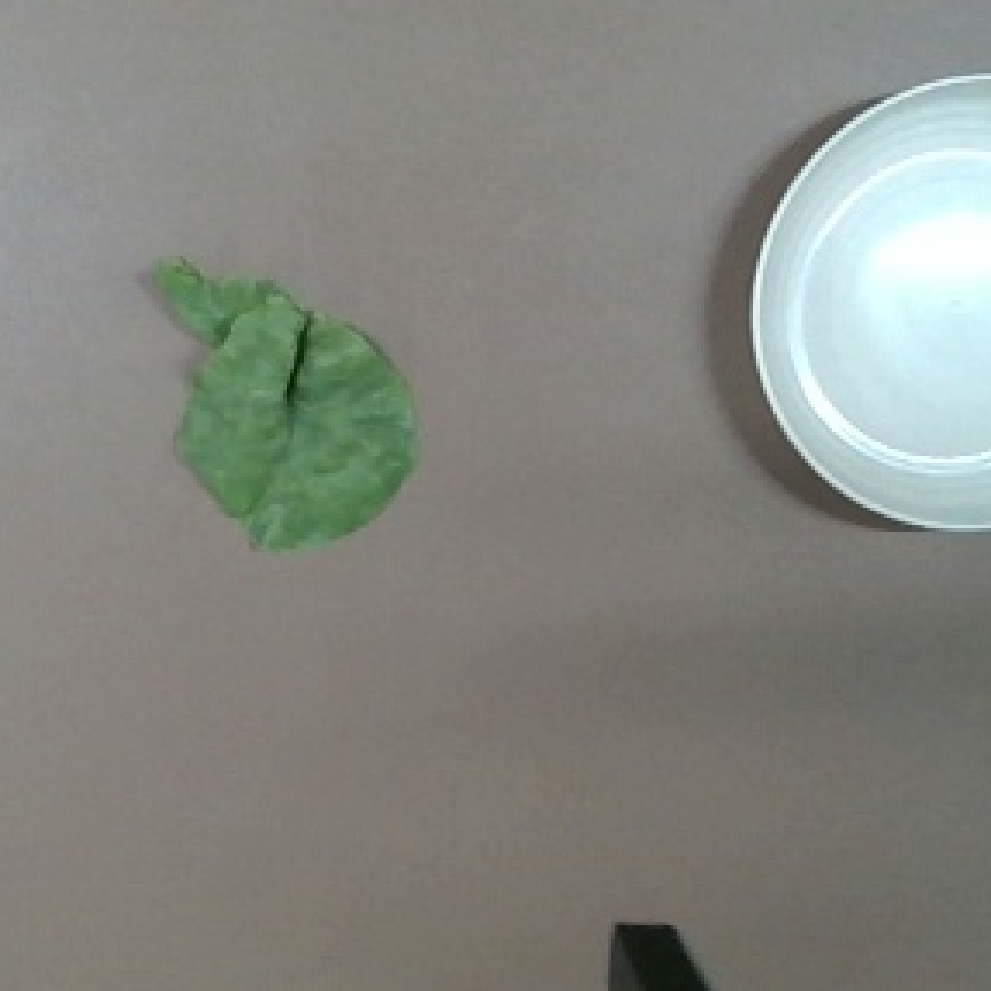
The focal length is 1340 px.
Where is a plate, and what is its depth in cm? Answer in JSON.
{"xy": [975, 295], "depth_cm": 59.8}
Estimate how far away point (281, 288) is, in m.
0.608
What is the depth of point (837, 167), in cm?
58.4
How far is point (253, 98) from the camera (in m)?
0.598
